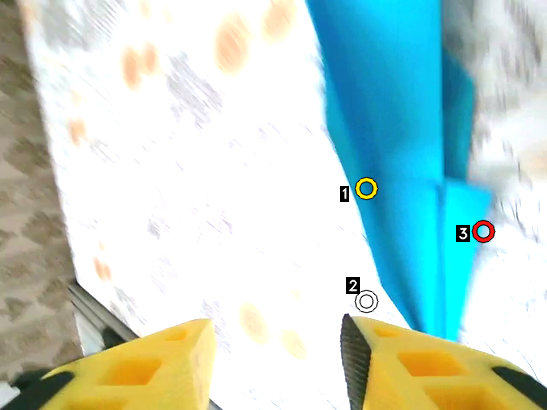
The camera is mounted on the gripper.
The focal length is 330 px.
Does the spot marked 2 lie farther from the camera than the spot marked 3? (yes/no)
yes
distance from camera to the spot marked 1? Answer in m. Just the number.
0.162
